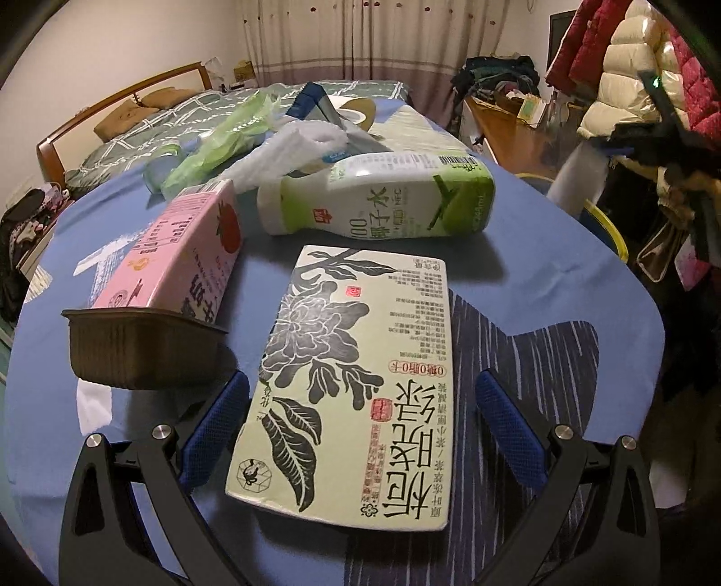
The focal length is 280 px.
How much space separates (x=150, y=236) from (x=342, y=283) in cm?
10.0

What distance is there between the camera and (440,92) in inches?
83.76

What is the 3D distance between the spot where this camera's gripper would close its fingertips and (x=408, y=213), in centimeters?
9.3

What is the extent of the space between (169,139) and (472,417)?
5.352 ft

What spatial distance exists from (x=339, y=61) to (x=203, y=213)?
3.130 metres

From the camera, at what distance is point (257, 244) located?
18.2 centimetres

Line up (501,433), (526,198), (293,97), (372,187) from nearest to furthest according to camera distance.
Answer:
(501,433)
(372,187)
(526,198)
(293,97)

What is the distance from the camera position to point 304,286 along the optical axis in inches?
4.62

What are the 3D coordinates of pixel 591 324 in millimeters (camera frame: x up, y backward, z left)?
(-19, -139, -162)

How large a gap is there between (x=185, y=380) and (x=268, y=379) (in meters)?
0.041

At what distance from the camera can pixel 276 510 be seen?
63 mm

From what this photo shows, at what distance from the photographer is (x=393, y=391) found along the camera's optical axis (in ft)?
0.292

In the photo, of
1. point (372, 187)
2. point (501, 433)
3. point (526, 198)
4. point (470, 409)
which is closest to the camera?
point (501, 433)

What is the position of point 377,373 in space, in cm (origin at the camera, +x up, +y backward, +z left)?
(-2.6, -9.3, -0.7)

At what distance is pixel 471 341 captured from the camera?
0.445 feet

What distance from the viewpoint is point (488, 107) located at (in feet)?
4.398

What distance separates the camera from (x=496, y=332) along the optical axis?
0.138 m

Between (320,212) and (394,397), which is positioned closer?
(394,397)

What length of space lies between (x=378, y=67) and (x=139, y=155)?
7.836ft

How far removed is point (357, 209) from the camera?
0.156 m

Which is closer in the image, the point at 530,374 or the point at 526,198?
the point at 530,374

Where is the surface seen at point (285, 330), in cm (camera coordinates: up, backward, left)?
(-1.3, -10.4, 2.8)

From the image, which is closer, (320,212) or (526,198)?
(320,212)

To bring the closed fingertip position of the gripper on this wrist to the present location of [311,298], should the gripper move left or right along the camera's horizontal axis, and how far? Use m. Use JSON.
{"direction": "left", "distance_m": 0.019}

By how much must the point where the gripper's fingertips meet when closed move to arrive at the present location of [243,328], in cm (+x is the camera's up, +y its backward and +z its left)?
(1.8, -1.0, 6.1)

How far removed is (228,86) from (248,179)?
11.467ft

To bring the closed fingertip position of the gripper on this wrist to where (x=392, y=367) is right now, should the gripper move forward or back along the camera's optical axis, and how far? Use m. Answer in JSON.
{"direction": "back", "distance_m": 0.036}
